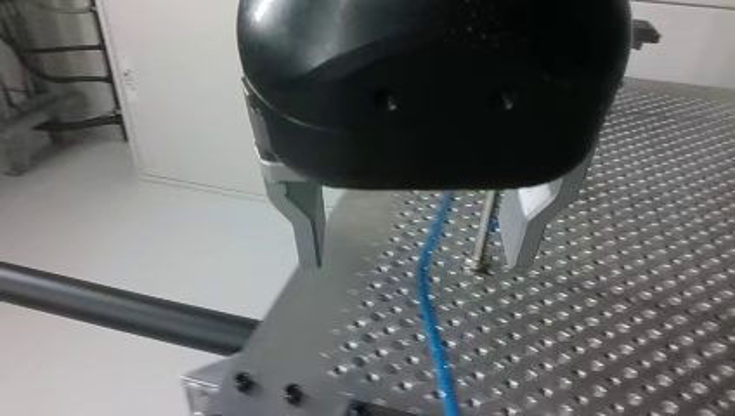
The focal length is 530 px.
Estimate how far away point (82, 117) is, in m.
1.940
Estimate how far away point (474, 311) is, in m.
0.366
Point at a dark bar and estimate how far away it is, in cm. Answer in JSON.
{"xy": [179, 325], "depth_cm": 38.7}
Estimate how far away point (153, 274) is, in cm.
140.5
